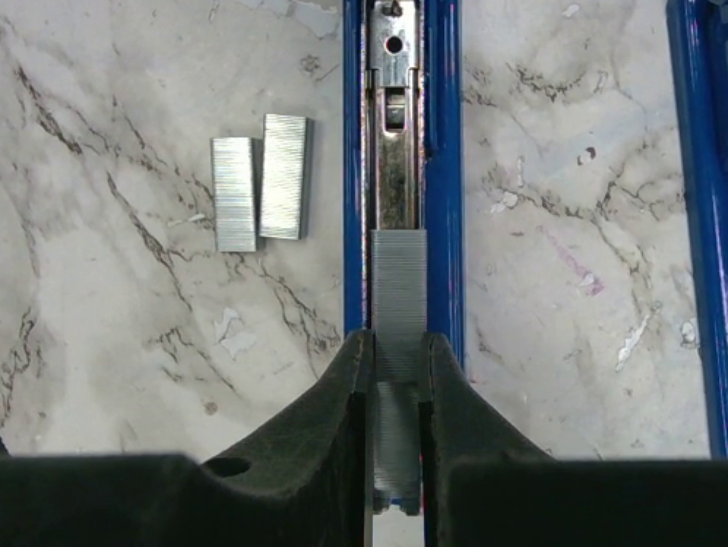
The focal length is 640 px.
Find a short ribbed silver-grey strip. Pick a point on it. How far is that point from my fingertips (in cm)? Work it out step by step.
Where the fingertips would meet: pixel (405, 344), depth ~ 14.9 cm
Short ribbed silver-grey strip: pixel (231, 149), depth ~ 18.2 cm
Ahead = object depth - fingertip depth = 18.2 - 14.9 = 3.3 cm
Right of the fingertips ~ -5.1 cm
Down from the fingertips ~ -5.2 cm
Straight-line distance = sqrt(ahead**2 + right**2 + down**2) = sqrt(3.3**2 + (-5.1)**2 + (-5.2)**2) = 8.0 cm
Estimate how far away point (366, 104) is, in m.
0.158
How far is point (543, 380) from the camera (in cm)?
19.2
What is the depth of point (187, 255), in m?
0.193
